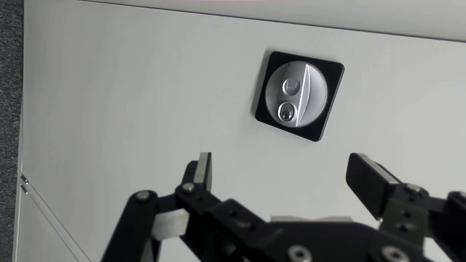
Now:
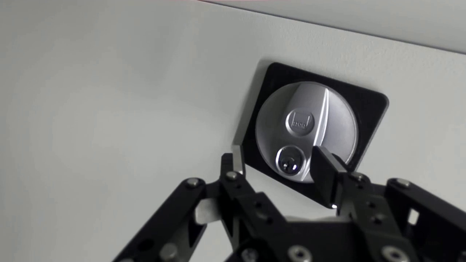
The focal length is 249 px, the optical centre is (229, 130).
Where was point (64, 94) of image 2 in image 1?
[128, 90]
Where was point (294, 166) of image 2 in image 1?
[289, 115]
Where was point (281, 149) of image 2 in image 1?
[281, 105]
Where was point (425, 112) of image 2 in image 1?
[366, 72]
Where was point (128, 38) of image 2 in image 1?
[175, 45]
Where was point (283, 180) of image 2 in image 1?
[283, 127]
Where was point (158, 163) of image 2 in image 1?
[200, 129]
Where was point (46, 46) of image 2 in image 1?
[112, 56]
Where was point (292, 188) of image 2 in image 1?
[289, 132]
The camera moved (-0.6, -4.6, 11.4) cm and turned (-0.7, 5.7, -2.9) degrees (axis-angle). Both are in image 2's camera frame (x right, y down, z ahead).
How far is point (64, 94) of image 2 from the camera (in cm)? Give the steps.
Same point in image 1: (128, 90)
Lens distortion: small
Corrected for the turn = (128, 90) rotated by (0.7, -5.7, 2.9) degrees = (100, 79)
Parallax in x = 100 - 64 = 36 px
Pixels from centre = 100 - 229 = -129 px
Depth = (focal length * move right - pixels from centre * move ahead) / parallax = (249 * (-0.6) - (-129) * 11.4) / 36 = (-149.4 - (-1470.6)) / 36 = 1321.2 / 36 = 36.7 cm
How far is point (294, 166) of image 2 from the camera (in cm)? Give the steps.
Same point in image 1: (289, 115)
Lens distortion: small
Corrected for the turn = (289, 115) rotated by (0.7, -5.7, 2.9) degrees = (264, 115)
Parallax in y = 115 - 166 = -51 px
Pixels from centre = 115 - 130 = -15 px
Depth = (focal length * move down - pixels from centre * move ahead) / parallax = (249 * (-4.6) - (-15) * 11.4) / (-51) = (-1145.4 - (-171)) / (-51) = -974.4 / (-51) = 19.1 cm
